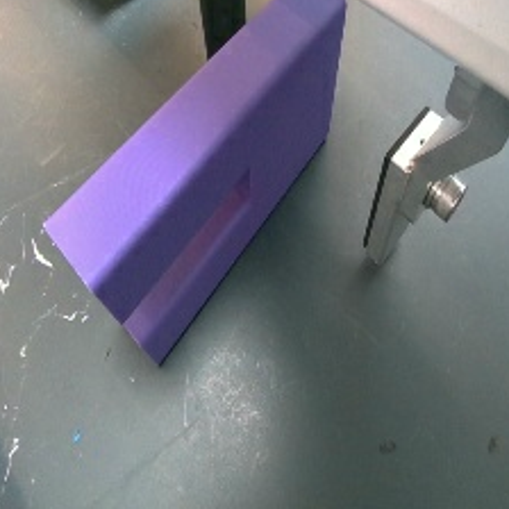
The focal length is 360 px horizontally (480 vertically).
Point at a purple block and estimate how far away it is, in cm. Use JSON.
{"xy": [164, 221], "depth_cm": 8.7}
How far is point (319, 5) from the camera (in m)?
0.113
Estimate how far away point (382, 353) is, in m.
0.123
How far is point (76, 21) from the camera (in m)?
0.190
